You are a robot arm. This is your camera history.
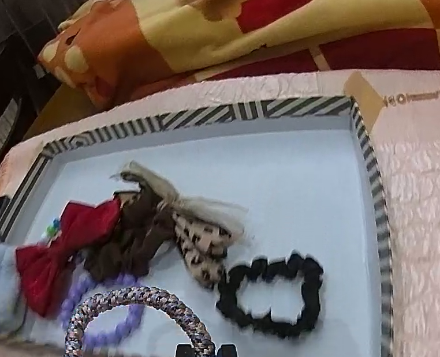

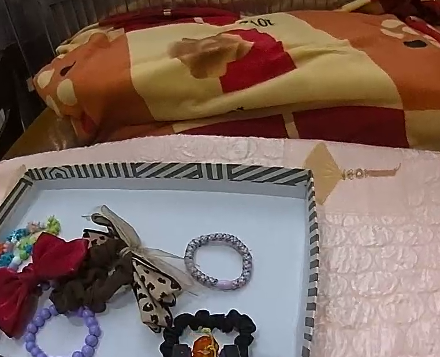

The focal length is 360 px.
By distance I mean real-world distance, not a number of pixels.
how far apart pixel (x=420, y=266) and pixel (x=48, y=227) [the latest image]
37.9 cm.

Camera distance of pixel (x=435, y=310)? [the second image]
24.5 cm.

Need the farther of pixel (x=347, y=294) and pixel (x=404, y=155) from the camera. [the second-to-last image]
Pixel (x=404, y=155).

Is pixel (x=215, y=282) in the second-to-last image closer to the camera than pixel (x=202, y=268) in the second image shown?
Yes.

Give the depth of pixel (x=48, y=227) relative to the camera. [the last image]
35.4 cm.

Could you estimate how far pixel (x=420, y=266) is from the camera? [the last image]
28.3 cm.

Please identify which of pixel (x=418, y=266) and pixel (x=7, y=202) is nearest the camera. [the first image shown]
Pixel (x=418, y=266).

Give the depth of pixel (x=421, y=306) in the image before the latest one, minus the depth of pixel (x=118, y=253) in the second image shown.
-10.0 cm.

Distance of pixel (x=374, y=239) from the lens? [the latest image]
31.0 cm.

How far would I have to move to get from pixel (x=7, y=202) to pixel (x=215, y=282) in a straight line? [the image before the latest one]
30.3 cm.

